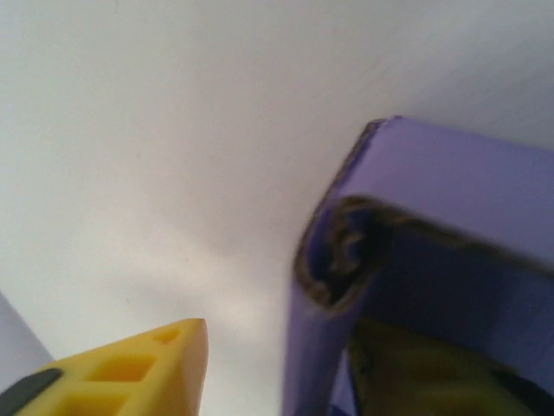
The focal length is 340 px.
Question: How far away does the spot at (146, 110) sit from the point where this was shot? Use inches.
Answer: 3.9

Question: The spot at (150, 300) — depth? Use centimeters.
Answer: 16.5

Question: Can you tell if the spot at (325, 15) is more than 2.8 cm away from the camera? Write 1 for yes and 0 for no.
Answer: 1

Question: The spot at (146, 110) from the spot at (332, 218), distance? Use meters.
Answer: 0.065

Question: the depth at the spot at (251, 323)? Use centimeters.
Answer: 12.3

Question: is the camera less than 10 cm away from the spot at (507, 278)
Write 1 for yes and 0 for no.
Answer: 1

